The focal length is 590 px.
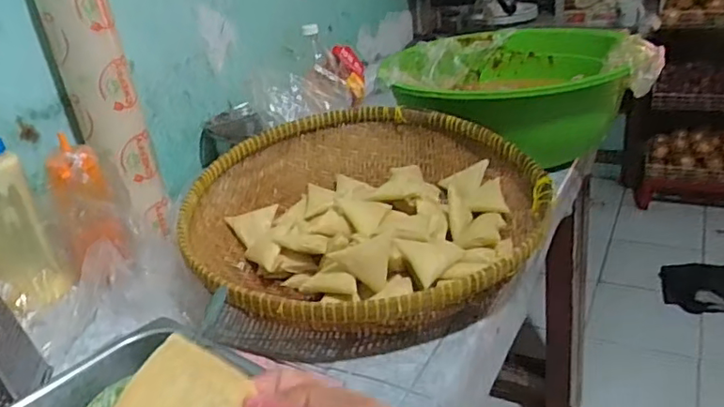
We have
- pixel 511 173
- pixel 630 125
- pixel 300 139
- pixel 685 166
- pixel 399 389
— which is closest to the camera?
pixel 399 389

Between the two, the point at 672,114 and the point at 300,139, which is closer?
the point at 300,139

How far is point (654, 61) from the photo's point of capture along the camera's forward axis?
34.42 inches

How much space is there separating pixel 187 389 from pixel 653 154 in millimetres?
2572

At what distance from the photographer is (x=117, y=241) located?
795mm

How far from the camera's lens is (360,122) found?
92.6cm

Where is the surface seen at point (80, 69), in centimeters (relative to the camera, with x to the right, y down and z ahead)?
(-38.4, -18.2, 80.4)

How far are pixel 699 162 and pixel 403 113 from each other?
1.869 metres

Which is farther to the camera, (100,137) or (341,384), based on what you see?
(100,137)

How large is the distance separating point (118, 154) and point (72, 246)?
0.158m

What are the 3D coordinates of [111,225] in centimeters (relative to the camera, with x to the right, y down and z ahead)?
(-33.6, 3.0, 78.9)

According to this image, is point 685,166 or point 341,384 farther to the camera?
point 685,166

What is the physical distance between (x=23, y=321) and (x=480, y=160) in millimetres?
635

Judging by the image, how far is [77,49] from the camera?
78.9 centimetres

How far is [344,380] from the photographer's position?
575mm

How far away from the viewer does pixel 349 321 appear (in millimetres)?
563

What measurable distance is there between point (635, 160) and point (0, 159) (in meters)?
2.467

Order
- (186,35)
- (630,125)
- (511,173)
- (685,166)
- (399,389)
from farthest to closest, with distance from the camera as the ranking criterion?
(630,125) → (685,166) → (186,35) → (511,173) → (399,389)

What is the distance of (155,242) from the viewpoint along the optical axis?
879 mm

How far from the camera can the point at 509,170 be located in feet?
2.697

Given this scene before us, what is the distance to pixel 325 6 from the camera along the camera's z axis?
1445 mm

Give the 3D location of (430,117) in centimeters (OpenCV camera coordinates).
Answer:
(10.3, -12.9, 88.7)

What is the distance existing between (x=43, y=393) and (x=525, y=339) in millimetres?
1143
